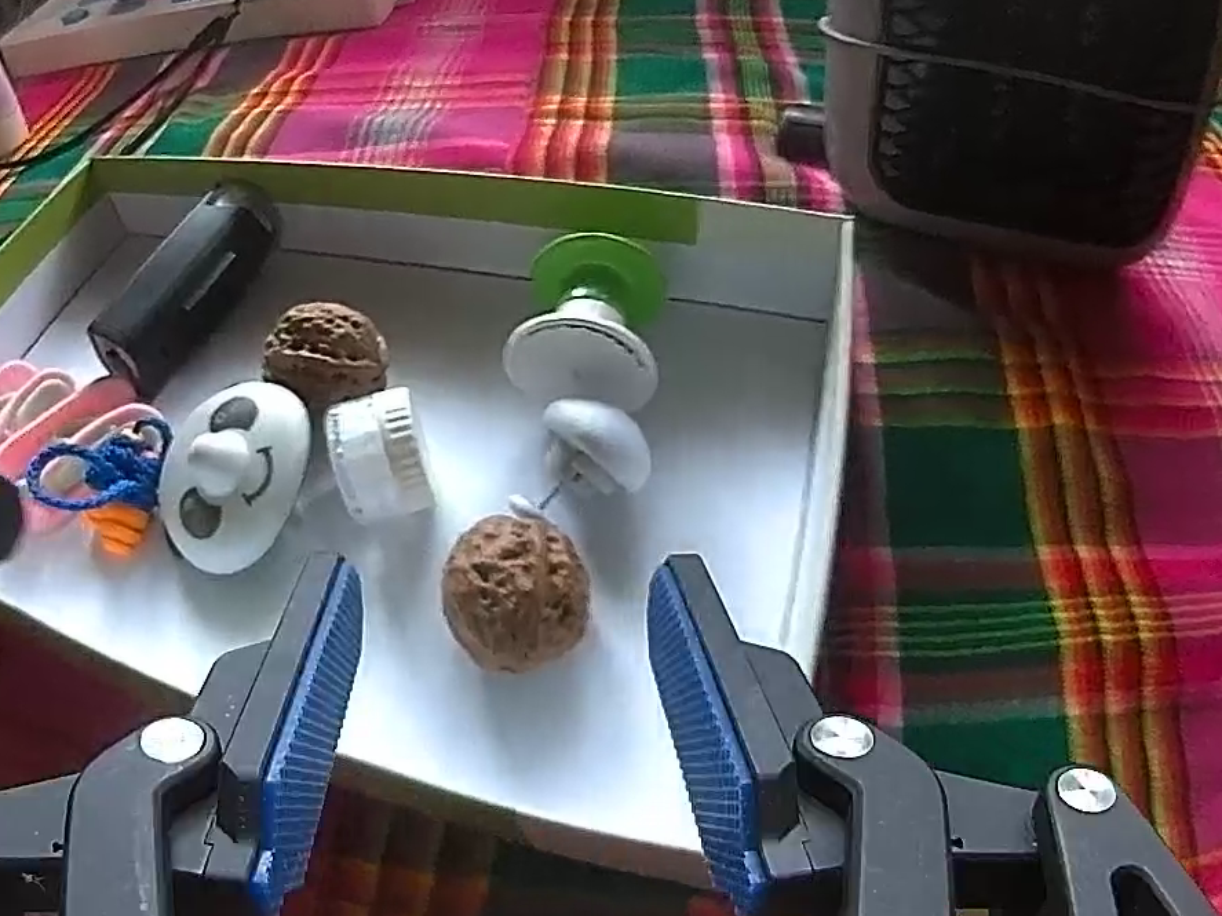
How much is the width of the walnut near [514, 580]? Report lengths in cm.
About 2.7 centimeters.
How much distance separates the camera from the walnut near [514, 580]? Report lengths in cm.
About 14.8 centimeters.
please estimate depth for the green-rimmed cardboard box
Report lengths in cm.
About 14.7 centimeters.
